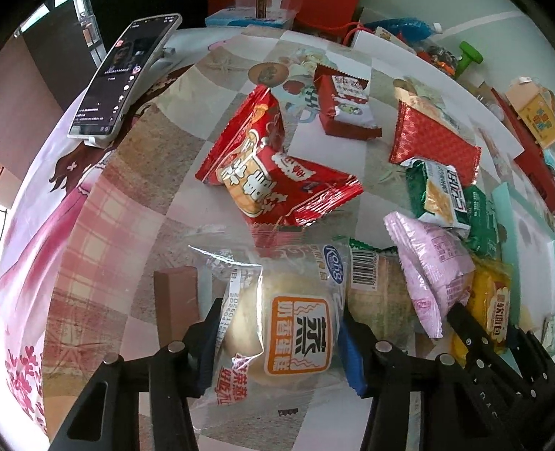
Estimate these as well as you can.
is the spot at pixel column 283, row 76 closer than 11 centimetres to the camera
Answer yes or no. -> no
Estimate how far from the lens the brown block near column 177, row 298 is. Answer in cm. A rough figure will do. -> 12 centimetres
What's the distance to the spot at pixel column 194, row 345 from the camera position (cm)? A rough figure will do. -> 7 centimetres
